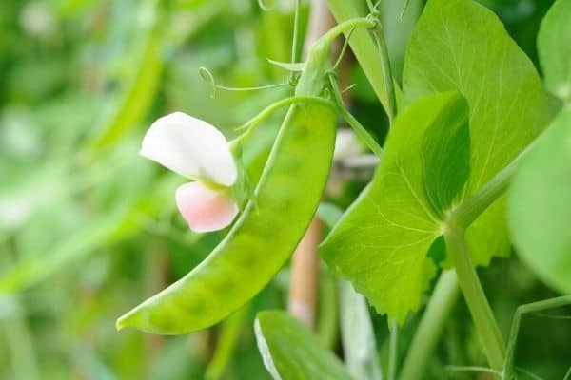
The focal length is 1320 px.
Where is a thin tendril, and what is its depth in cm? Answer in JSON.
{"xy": [216, 86], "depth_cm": 30.6}
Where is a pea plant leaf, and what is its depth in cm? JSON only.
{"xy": [404, 206], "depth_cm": 29.1}
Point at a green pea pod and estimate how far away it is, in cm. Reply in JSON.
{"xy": [257, 223], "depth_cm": 29.0}
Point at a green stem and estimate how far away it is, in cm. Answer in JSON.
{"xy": [475, 296], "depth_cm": 29.8}
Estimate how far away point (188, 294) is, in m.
0.290
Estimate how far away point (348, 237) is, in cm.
28.9
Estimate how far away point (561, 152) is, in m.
0.226
